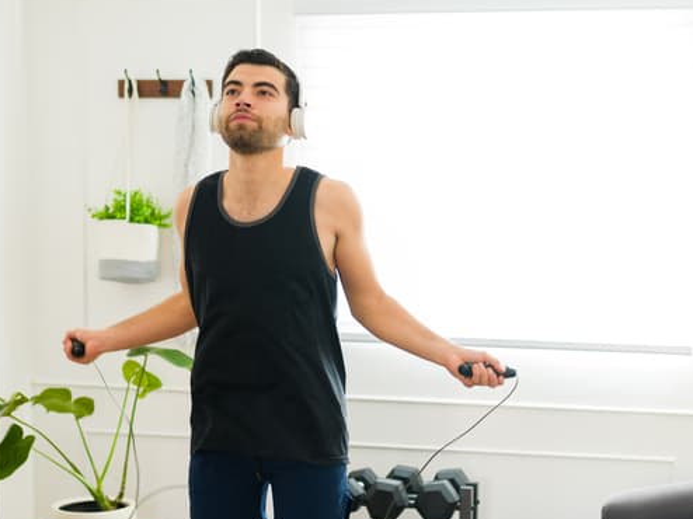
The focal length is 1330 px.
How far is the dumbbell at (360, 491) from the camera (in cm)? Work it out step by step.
Edge pixels: (355, 469), (356, 512)
True span ≈ 13.1 cm
Apparent span = √((356 - 355)² + (512 - 469)²) = 43 px
Distance from the camera = focal length × true span / apparent span = 1330 × 13.1 / 43 = 405.2 cm
